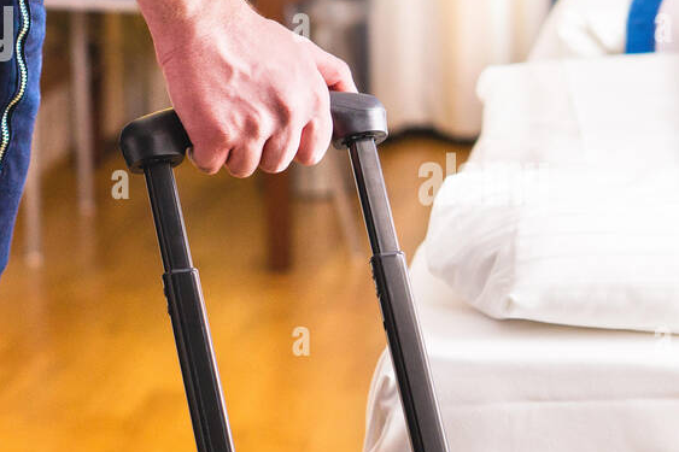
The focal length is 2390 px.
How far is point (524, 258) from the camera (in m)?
2.503
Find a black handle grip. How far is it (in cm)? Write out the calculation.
Pixel: (175, 139)
Endpoints: (118, 145), (382, 113)
Size in the image = sqrt((382 - 118)^2 + (145 - 113)^2) = 266 px
True size: about 20.6 cm
Distance from the camera = focal length * true size / size in the image = 2390 * 20.6 / 266 = 185.1 cm
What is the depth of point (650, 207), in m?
2.569
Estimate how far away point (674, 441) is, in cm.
243.3
